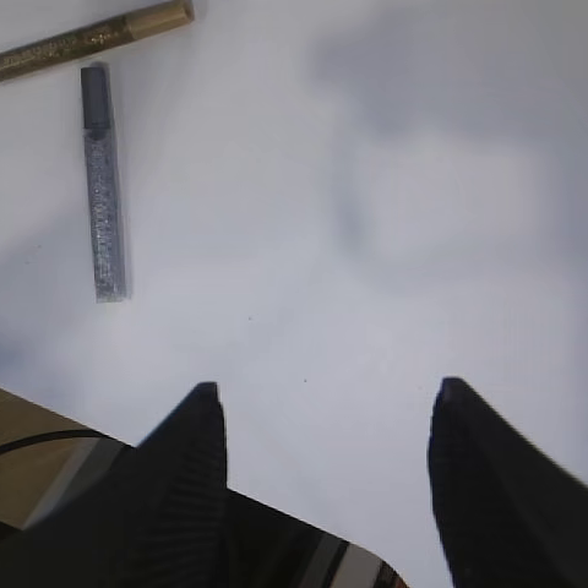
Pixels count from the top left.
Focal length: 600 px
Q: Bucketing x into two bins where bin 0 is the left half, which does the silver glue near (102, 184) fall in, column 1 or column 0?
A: column 0
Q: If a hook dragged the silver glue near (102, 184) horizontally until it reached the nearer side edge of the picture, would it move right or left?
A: left
